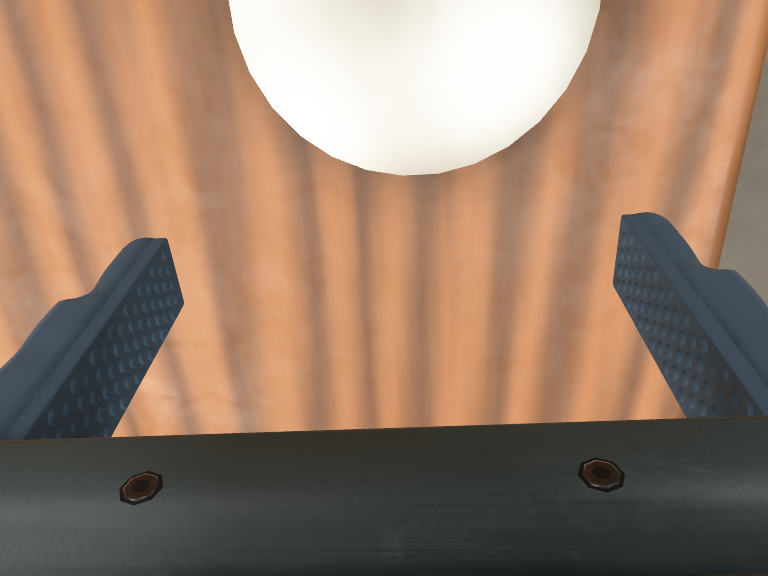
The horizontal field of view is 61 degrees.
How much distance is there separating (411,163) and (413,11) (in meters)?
0.069

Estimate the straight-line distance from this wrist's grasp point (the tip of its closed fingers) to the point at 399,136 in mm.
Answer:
153

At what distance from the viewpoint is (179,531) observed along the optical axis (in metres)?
0.067

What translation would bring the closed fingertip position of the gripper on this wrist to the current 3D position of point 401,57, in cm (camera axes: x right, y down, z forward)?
(0.6, -9.4, 12.0)

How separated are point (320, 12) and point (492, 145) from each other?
9.8 cm

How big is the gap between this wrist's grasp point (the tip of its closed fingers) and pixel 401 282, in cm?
22.0

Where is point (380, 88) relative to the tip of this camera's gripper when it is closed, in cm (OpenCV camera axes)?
(-0.4, -8.3, 12.7)

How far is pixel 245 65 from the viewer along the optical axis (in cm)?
32.2

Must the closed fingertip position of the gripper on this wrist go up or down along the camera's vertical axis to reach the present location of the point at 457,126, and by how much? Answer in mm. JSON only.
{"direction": "up", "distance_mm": 68}

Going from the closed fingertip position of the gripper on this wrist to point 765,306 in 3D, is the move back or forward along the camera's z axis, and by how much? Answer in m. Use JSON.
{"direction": "back", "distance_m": 0.047}

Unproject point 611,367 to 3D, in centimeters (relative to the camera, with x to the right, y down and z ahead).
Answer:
(14.5, 5.1, 41.2)

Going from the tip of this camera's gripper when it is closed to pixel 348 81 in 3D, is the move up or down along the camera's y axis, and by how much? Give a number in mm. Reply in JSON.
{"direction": "up", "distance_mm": 85}

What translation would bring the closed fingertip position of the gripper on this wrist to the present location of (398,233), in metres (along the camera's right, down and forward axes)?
(0.006, -0.024, 0.203)

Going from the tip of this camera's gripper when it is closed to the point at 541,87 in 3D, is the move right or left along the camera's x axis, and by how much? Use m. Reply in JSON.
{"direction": "right", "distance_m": 0.069}

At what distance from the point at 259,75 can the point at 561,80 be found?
13.7cm

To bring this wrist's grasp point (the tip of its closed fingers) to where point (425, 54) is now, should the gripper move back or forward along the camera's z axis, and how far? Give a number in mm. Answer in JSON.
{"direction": "forward", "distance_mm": 119}

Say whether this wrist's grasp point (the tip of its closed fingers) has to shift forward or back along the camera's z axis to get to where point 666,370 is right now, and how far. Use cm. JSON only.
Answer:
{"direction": "back", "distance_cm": 3.4}

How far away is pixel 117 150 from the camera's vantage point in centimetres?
34.6

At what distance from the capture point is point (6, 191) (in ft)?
1.178

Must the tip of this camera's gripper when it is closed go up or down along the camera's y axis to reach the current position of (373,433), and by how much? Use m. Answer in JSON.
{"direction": "down", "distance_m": 0.024}
